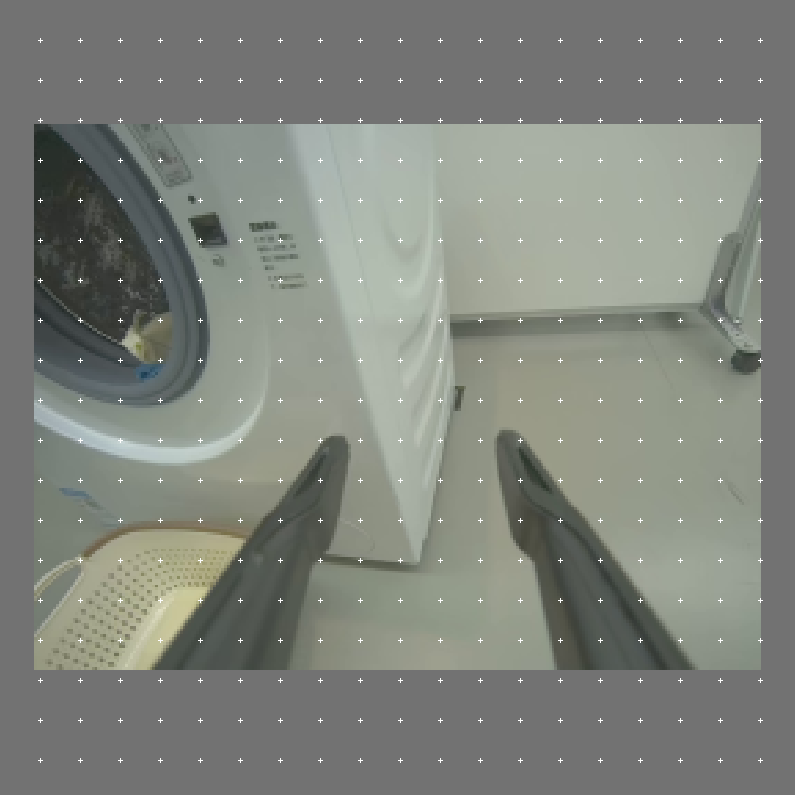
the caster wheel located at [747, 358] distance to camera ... 68.6 centimeters
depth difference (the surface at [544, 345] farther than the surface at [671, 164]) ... 23.2 centimeters
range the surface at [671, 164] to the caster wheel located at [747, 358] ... 41.0 centimeters
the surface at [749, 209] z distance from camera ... 68.0 centimeters
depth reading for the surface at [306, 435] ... 37.6 centimeters
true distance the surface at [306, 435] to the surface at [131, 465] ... 28.6 centimeters
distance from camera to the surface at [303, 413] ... 35.6 centimeters
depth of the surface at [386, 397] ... 36.7 centimeters
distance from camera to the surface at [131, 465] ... 49.9 centimeters
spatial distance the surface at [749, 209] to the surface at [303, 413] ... 94.4 centimeters
